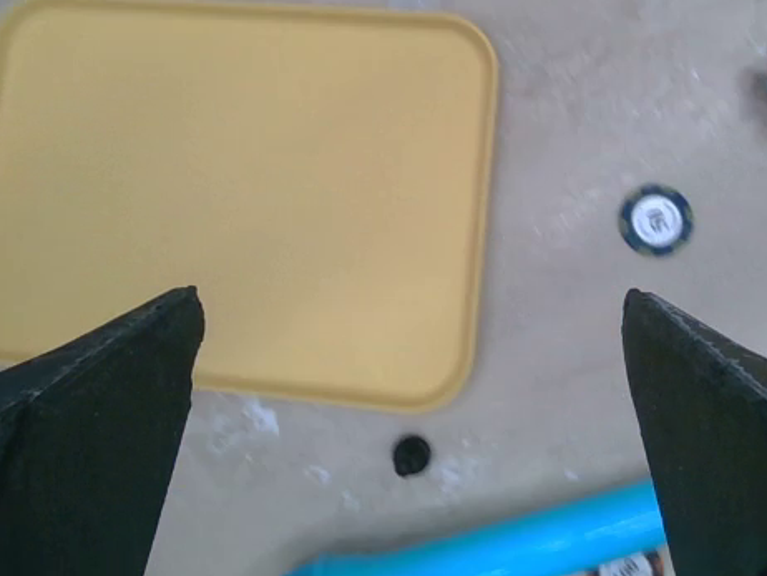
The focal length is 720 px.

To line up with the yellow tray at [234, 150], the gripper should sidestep left.
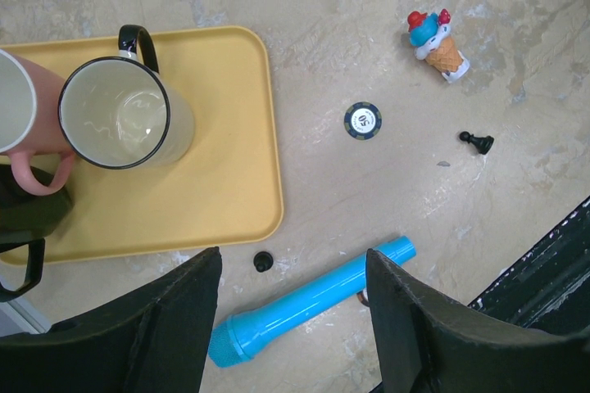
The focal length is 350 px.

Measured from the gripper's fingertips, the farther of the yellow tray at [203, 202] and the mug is the mug.
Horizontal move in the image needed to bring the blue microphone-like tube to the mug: left.
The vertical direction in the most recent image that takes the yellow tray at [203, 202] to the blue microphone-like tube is down.
